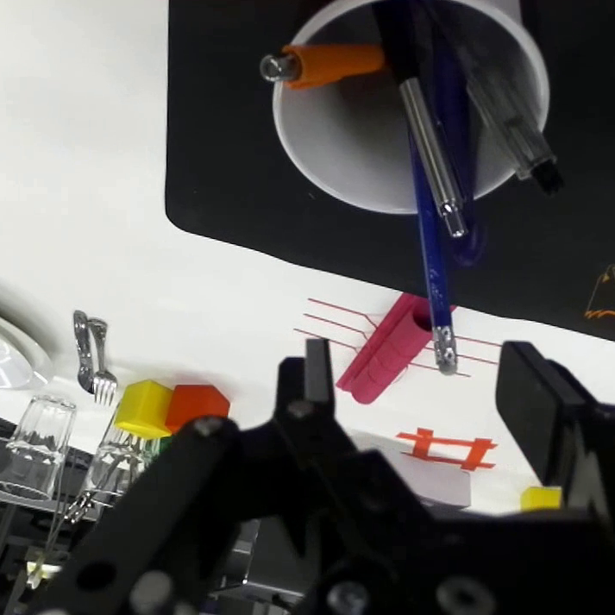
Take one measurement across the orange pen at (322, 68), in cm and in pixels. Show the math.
Physical size ≈ 1.2 cm
Edges: (322, 44), (323, 85)
Size in the image = sqrt((323 - 322)^2 + (85 - 44)^2) = 41 px
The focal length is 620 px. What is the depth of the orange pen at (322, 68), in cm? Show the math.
Distance = focal length * physical size / size in the image = 620 * 1.2 / 41 = 18.1 cm
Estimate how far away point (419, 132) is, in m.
0.223
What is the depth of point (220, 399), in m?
0.699
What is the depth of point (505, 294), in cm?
45.3
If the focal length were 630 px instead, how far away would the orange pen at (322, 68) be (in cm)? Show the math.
Distance = focal length * physical size / size in the image = 630 * 1.2 / 41 = 18.4 cm
